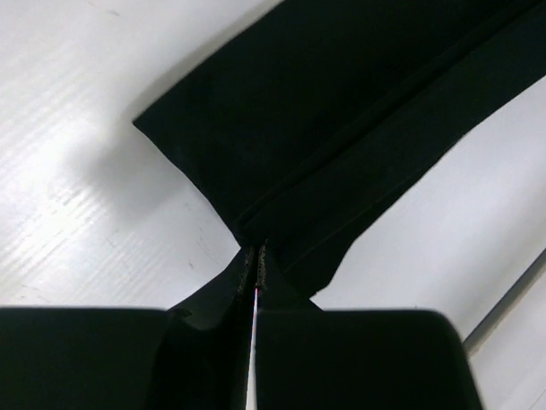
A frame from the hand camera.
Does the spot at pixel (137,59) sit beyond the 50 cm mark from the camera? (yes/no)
No
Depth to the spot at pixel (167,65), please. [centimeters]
Approx. 21.4 cm
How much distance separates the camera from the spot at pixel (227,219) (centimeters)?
Approx. 24.1 cm
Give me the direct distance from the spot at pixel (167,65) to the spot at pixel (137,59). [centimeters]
Approx. 1.7 cm
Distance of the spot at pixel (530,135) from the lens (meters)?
Approx. 0.326 m
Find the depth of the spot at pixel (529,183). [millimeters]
Approx. 340 mm
